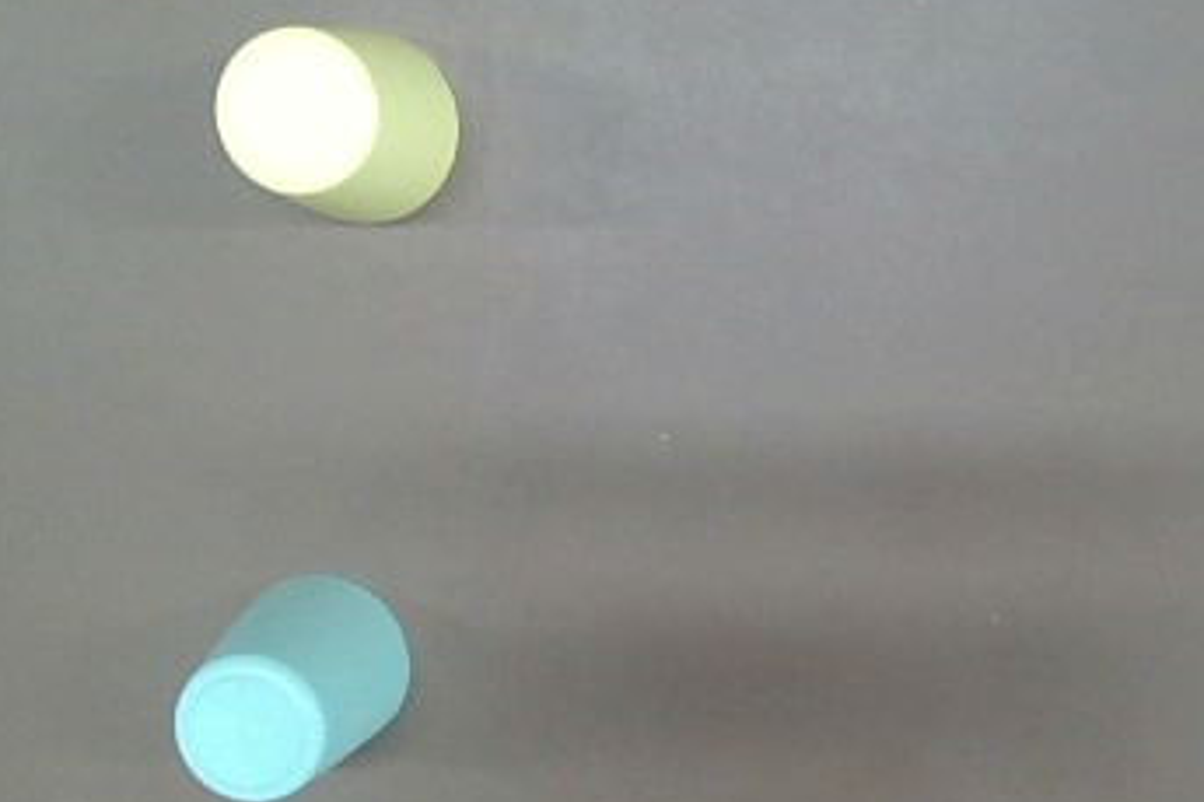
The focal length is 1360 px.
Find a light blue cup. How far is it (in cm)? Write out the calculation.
Location: (306, 681)
Opposite edges: (203, 780), (381, 602)
Span in the image = sqrt((381 - 203)^2 + (780 - 602)^2) = 252 px
Real span ≈ 9.8 cm
Depth = focal length * real span / span in the image = 1360 * 9.8 / 252 = 52.9 cm
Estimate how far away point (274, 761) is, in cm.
49.2
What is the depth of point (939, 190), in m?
0.535
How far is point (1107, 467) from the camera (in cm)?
54.6
